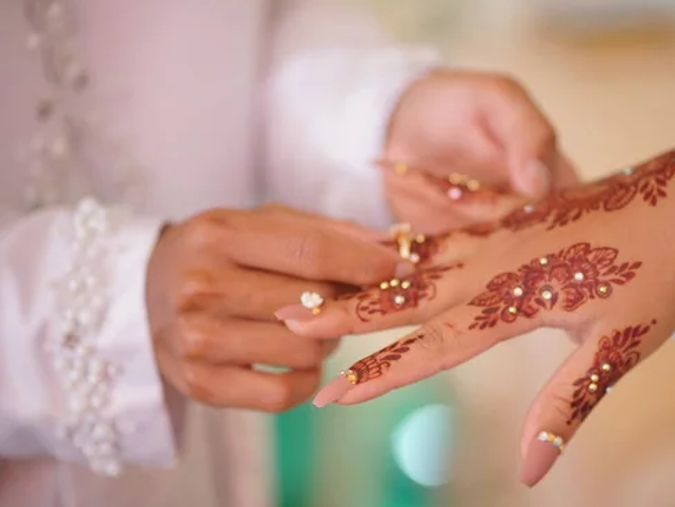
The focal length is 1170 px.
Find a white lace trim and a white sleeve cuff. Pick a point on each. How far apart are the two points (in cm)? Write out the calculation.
White lace trim: at (82, 342), depth: about 49.4 cm
White sleeve cuff: at (111, 344), depth: about 49.4 cm
Offset in the image plane: about 1.2 cm
Depth offset = 49.4 - 49.4 = 0.0 cm
Total distance = sqrt(offset in the image plane^2 + depth offset^2) = sqrt(1.2^2 + 0.0^2) = 1.2 cm
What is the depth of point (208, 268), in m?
0.468
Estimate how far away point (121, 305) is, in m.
0.493
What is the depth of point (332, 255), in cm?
47.1
